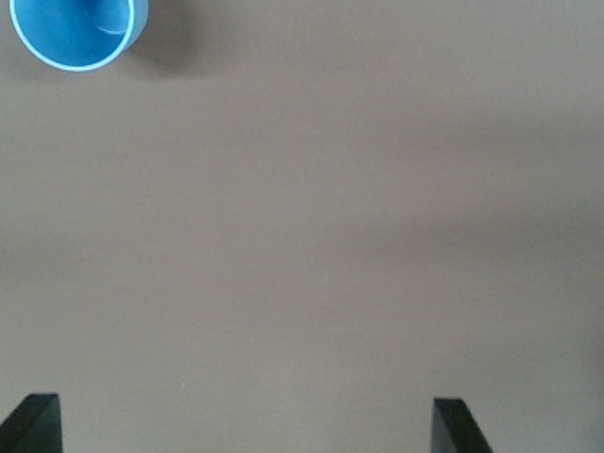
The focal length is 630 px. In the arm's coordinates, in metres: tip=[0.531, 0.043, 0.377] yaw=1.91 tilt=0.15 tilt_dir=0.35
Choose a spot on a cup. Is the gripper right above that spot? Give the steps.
Cup: pixel (78, 2)
Going straight down, the gripper lands at: (275, 134)
Error right in the image ≈ -0.150 m
Error up in the image ≈ 0.109 m
Image right, in the arm's axes = (cos(yaw), sin(yaw)) = (cos(1.91), sin(1.91)) = (-0.333, 0.943)
Image up, in the arm's axes = (-sin(yaw), cos(yaw)) = (-0.943, -0.333)
Move = error right × image right + error up × image up = -0.150 × (-0.333, 0.943) + 0.109 × (-0.943, -0.333) = (-0.053, -0.178) m
Target = tip + move = (0.531, 0.043) + (-0.053, -0.178) = (0.478, -0.135) m
Distance to move = √((-0.053)² + (-0.178)²) = 0.186 m
Lined up (within 0.02 m)? 0.186 ≥ 0.02, so no
